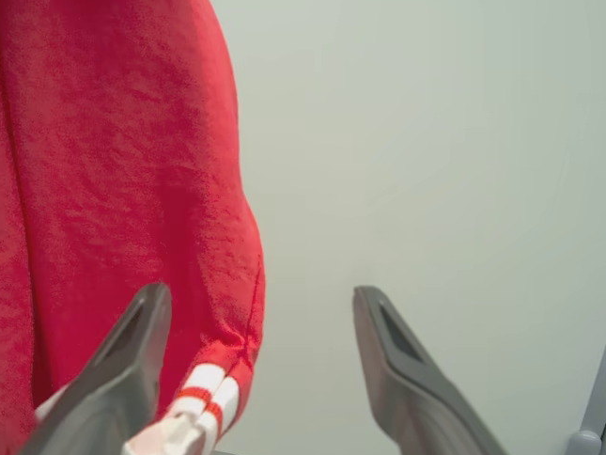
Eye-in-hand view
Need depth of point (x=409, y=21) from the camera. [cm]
Roughly 57.4 cm
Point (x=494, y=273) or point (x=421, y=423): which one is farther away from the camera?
Point (x=494, y=273)
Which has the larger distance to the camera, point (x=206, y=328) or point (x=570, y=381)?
Point (x=570, y=381)
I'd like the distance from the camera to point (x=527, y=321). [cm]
Roughly 63.6 cm
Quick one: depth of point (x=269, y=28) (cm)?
Roughly 59.0 cm
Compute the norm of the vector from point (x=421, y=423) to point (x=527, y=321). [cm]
Roughly 63.1 cm
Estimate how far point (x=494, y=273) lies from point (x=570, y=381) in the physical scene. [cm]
Roughly 18.3 cm
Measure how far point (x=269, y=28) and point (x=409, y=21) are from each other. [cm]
Roughly 16.7 cm
